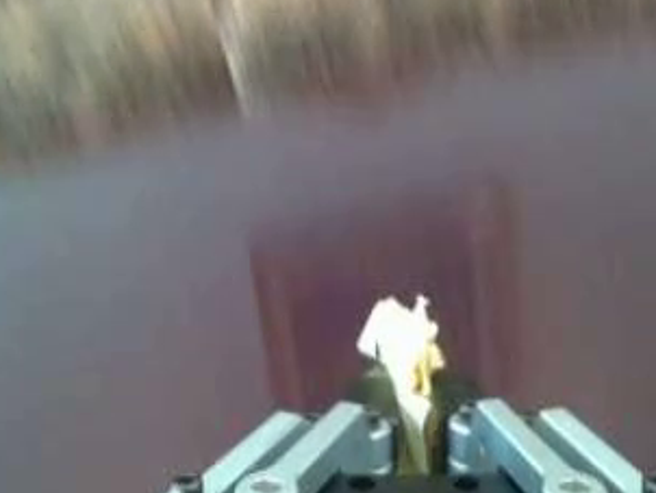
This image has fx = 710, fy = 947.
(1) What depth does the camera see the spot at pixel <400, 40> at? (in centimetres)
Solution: 94.9 cm
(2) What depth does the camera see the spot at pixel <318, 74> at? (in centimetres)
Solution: 95.9 cm
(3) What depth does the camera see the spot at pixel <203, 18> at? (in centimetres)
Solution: 98.5 cm
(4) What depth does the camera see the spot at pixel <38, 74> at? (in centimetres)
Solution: 94.7 cm
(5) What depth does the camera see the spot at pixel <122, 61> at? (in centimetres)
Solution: 95.0 cm
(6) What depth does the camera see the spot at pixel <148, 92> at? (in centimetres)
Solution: 96.2 cm
